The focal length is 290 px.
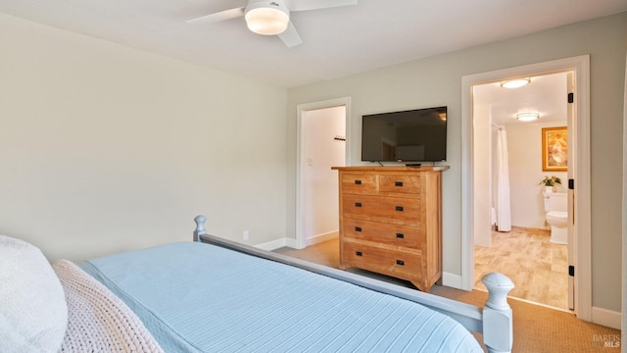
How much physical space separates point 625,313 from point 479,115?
11.0ft

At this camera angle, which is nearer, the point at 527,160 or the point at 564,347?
the point at 564,347

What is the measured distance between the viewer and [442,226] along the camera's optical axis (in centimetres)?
300

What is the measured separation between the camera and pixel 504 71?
8.65ft

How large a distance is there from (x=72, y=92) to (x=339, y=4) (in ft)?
7.69

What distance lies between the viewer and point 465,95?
283cm

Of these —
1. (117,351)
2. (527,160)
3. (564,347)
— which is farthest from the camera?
(527,160)

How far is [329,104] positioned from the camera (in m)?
3.87

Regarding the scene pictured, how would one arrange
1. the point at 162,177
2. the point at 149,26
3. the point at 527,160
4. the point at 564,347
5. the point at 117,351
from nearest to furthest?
the point at 117,351
the point at 564,347
the point at 149,26
the point at 162,177
the point at 527,160

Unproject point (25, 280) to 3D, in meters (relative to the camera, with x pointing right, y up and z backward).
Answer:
(-0.77, -0.28, -0.79)

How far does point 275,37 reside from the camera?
2602mm

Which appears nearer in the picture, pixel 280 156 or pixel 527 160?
pixel 280 156

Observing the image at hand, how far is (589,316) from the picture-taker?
2.26 meters

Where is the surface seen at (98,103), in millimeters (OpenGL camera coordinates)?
(-1912, 649, -2623)

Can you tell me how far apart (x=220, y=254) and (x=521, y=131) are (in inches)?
251

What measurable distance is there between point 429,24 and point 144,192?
3.00 metres

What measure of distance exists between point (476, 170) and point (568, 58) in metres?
2.33

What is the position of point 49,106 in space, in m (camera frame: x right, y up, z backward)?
(-2.13, 0.57, -2.38)

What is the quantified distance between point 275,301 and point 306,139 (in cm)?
329

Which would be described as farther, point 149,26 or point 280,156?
point 280,156

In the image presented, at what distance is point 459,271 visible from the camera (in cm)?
289

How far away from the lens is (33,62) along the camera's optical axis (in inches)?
91.0

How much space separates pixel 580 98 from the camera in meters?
2.29
